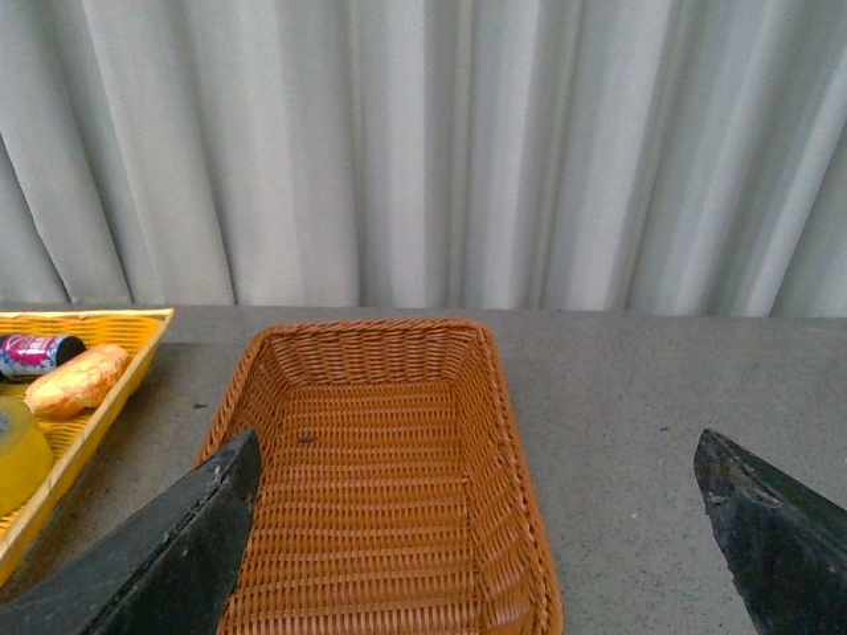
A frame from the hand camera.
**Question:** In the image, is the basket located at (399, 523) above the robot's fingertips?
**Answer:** no

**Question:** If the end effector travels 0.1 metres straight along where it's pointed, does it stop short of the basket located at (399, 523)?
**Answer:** yes

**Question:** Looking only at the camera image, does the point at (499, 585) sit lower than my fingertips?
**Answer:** yes

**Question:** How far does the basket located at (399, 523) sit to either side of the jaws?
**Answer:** 2.8 centimetres left

